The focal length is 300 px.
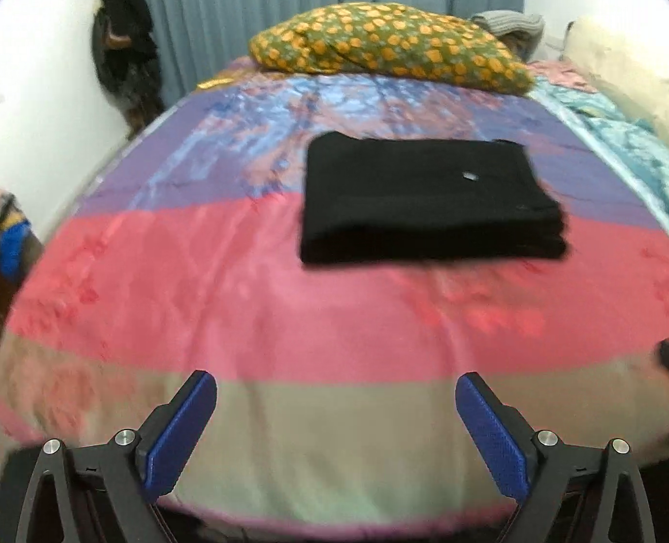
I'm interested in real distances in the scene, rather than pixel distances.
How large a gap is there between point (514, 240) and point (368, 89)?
625 mm

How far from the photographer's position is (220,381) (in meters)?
0.19

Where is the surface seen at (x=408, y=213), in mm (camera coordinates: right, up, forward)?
(67, 53, 261)

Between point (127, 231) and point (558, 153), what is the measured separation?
816 millimetres

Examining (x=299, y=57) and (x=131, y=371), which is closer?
(x=131, y=371)

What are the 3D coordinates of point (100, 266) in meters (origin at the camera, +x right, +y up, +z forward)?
(-0.288, 0.011, 0.284)

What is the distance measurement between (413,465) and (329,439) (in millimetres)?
57

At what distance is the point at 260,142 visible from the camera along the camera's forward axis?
46.3 cm

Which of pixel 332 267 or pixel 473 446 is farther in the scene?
pixel 332 267

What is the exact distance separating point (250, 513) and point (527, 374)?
0.731 ft

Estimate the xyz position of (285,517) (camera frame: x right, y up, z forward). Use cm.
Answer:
(-3.0, -14.6, 13.2)

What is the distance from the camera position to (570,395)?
0.561 ft

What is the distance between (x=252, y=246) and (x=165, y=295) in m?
0.10

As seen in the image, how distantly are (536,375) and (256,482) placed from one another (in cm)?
21.9

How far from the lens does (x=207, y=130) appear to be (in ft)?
1.75

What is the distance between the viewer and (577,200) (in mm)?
365

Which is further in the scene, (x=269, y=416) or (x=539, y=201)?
(x=539, y=201)

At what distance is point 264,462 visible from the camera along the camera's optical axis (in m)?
0.15

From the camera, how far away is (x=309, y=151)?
0.37 m

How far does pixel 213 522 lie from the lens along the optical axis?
0.12 metres

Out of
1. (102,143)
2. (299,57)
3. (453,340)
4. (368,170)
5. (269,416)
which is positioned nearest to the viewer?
(269,416)

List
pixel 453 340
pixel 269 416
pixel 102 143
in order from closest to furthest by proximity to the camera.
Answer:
pixel 269 416 → pixel 453 340 → pixel 102 143

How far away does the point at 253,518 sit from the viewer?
13.0 centimetres
